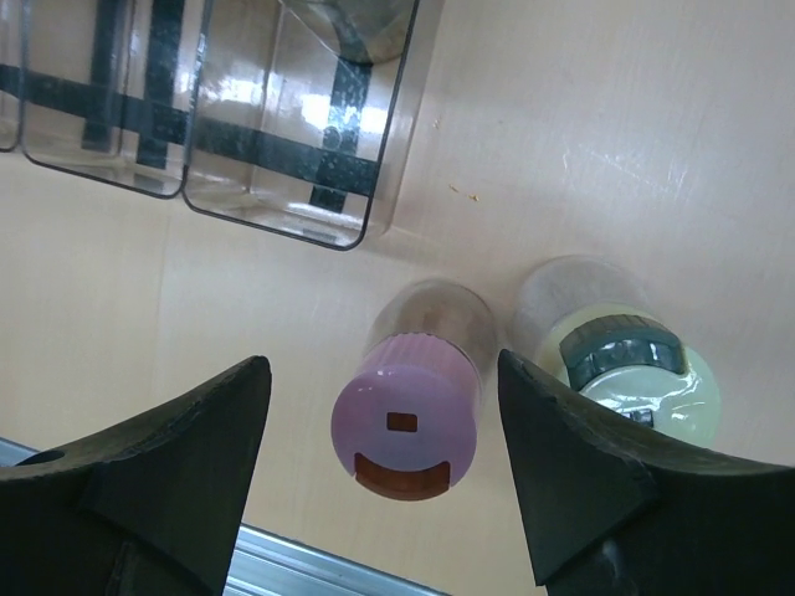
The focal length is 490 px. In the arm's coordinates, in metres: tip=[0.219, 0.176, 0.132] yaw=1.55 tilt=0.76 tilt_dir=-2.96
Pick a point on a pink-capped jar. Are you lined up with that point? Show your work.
Pink-capped jar: pixel (406, 415)
Where the gripper would land, going straight down: (382, 365)
Gap right in the picture ~ 0.007 m
Gap up in the picture ~ -0.015 m
Picture right, in the arm's axes = (cos(yaw), sin(yaw)) = (cos(1.55), sin(1.55)) = (0.021, 1.000)
Picture up, in the arm's axes = (-sin(yaw), cos(yaw)) = (-1.000, 0.021)
Move = gap right * picture right + gap up * picture up = 0.007 * (0.021, 1.000) + (-0.015) * (-1.000, 0.021) = (0.015, 0.007) m
Target = tip + move = (0.219, 0.176) + (0.015, 0.007) = (0.234, 0.183) m
Length of the move = sqrt(0.015**2 + 0.007**2) = 0.017 m
Lined up (within 0.02 m)? 0.017 < 0.02, so yes
